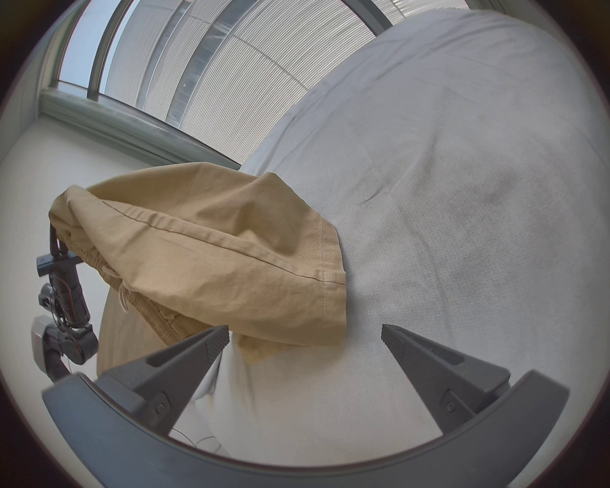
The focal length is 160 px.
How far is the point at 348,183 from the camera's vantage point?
0.213 metres

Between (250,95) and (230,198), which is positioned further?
(250,95)

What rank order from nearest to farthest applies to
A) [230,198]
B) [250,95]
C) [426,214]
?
1. [426,214]
2. [230,198]
3. [250,95]

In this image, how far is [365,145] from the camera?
211mm

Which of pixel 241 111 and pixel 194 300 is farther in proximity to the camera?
pixel 241 111

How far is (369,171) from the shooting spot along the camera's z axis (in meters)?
0.189

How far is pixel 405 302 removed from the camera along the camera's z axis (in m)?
0.116

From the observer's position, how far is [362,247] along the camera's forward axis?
0.164 meters

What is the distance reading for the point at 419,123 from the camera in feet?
0.490

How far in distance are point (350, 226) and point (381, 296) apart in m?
0.087

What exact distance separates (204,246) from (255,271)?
4.6 centimetres

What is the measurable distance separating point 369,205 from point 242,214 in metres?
0.134

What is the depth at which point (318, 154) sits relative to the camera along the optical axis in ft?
0.998

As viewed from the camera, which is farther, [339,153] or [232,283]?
[339,153]

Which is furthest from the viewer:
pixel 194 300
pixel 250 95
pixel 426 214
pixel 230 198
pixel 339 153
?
pixel 250 95

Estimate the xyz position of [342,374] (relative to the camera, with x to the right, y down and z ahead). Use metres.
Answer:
(0.036, 0.125, 0.130)

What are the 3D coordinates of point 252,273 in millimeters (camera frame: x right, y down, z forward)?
(-38, 22, 117)

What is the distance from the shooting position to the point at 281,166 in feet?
1.422

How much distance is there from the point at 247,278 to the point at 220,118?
1.344m

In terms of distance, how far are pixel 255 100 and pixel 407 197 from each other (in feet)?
4.019

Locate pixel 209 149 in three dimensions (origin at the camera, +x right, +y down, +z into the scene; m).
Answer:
(-0.749, -0.748, 1.073)

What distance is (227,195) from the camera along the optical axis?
149mm

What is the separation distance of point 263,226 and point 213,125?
4.370 ft
